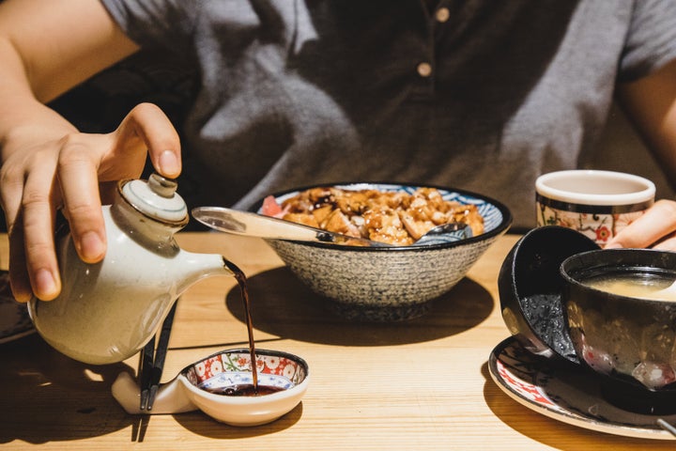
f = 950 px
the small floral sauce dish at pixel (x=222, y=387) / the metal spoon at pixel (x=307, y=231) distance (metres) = 0.138
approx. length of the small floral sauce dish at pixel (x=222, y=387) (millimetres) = 115
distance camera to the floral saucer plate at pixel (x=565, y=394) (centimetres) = 56.0
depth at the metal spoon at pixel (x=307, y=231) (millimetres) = 656
